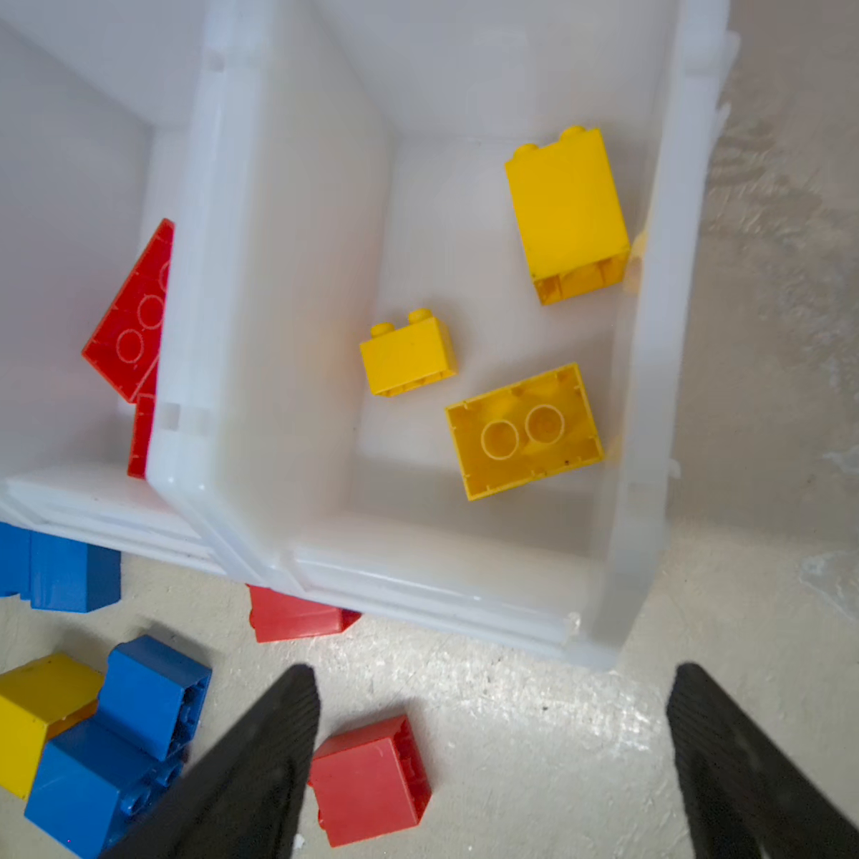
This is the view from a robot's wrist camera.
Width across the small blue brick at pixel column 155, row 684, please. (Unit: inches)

Just about 1.7 in.

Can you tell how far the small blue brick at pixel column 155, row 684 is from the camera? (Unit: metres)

0.206 m or so.

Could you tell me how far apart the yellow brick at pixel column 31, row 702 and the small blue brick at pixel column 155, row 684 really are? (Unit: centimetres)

About 5.3 cm apart.

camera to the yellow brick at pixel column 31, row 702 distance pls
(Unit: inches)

Close to 8.1 in.

